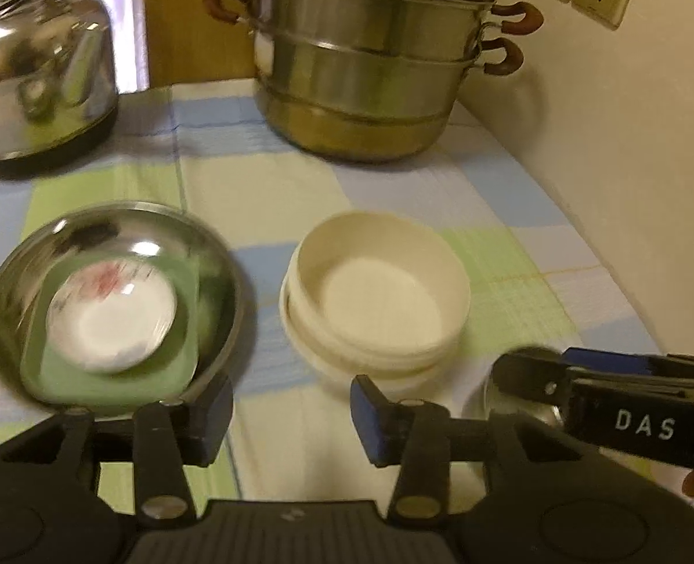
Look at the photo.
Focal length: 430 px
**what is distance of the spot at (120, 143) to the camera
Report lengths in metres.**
around 0.453 m

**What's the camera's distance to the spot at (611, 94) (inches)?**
around 16.4 in

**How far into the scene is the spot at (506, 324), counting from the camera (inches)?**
around 15.1 in

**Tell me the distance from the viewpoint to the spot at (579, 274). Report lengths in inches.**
around 17.9 in

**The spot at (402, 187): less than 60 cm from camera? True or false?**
true

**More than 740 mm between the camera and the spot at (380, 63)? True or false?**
false

